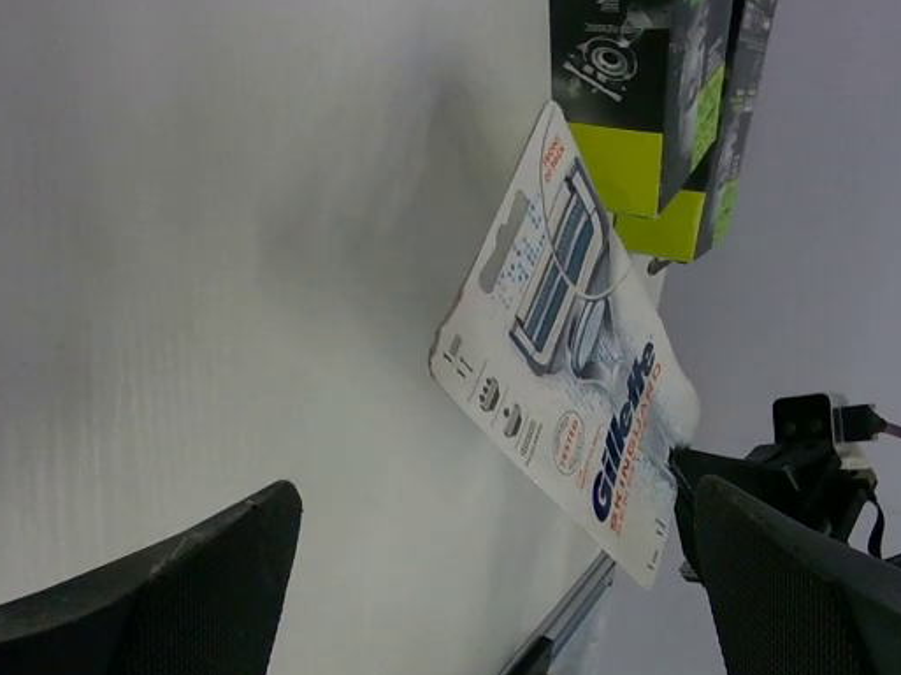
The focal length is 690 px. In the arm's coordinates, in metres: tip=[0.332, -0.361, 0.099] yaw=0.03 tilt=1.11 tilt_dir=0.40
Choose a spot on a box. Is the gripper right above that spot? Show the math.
Box: at (640, 48)
Where the gripper would land: (202, 398)
Error right in the picture ~ 0.208 m
Error up in the picture ~ 0.072 m
Picture right, in the arm's axes = (cos(yaw), sin(yaw)) = (cos(0.03), sin(0.03)) = (1.000, 0.030)
Picture up, in the arm's axes = (-sin(yaw), cos(yaw)) = (-0.030, 1.000)
Move = error right * picture right + error up * picture up = 0.208 * (1.000, 0.030) + 0.072 * (-0.030, 1.000) = (0.206, 0.078) m
New position = tip + move = (0.332, -0.361) + (0.206, 0.078) = (0.538, -0.283) m
Distance to move = sqrt(0.206**2 + 0.078**2) = 0.220 m
Lined up (within 0.02 m)? 0.220 >= 0.02, so no
